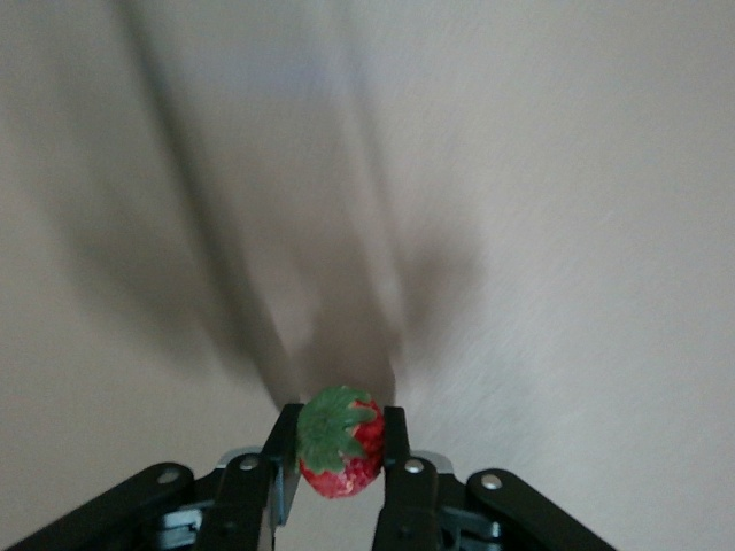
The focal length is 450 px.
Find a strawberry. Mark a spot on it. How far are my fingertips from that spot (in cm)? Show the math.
Where the fingertips would meet: pixel (343, 448), depth ≈ 16.4 cm
Strawberry: pixel (340, 427), depth ≈ 14.0 cm
Forward = object depth - fingertip depth = 14.0 - 16.4 = -2.4 cm
Right of the fingertips ≈ 0.1 cm
Down from the fingertips ≈ -1.6 cm
Straight-line distance = sqrt(forward^2 + right^2 + down^2) = sqrt((-2.4)^2 + 0.1^2 + (-1.6)^2) = 2.9 cm
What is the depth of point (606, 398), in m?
0.163
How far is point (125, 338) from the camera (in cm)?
15.7
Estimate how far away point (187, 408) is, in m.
0.166
